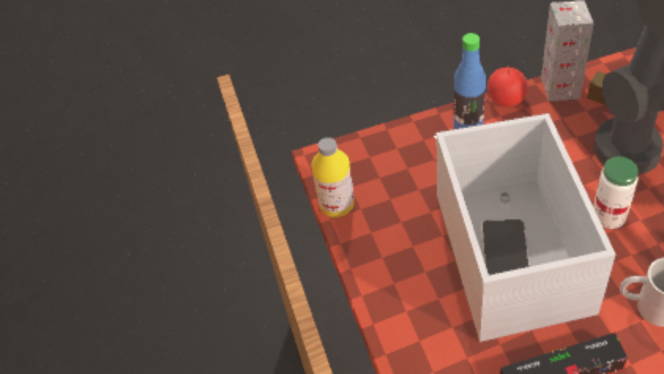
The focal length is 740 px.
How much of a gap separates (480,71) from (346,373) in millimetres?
861

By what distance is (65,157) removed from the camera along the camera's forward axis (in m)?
2.410

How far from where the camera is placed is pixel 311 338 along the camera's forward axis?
0.965 m

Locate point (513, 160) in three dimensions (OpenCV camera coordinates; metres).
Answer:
(0.325, -0.046, 1.293)

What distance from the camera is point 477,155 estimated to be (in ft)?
4.167

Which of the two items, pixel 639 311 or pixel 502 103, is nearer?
pixel 639 311

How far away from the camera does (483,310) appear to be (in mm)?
1091

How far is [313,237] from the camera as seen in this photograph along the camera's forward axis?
6.897 ft

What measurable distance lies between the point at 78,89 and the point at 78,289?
0.803 m

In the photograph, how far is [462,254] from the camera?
3.861ft

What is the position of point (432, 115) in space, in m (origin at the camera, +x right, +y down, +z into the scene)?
(0.207, -0.144, 1.491)

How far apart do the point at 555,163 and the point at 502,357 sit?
329 mm

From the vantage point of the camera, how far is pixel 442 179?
1252 mm

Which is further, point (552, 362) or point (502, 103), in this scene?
point (502, 103)

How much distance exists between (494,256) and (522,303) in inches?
6.31

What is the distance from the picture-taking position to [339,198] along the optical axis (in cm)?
131.7
